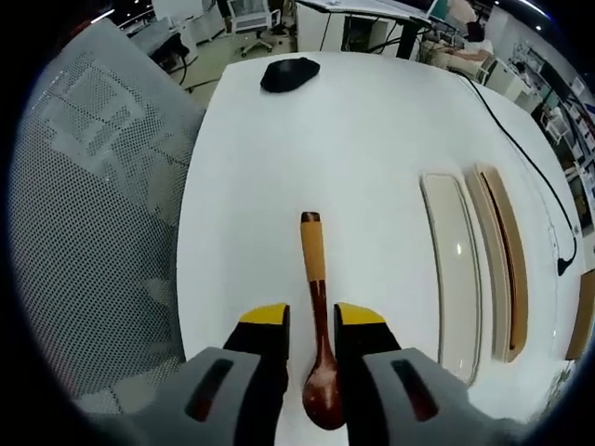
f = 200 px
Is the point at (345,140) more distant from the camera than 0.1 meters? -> Yes
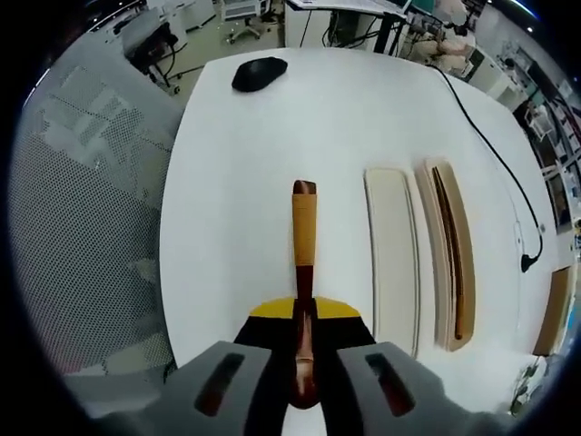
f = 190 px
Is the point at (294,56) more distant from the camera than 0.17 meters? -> Yes
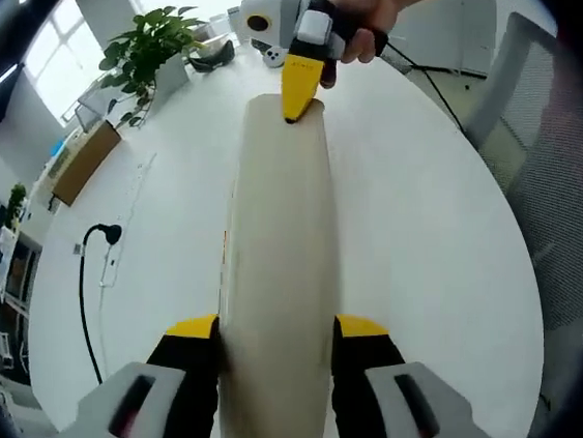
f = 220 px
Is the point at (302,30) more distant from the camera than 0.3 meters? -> No
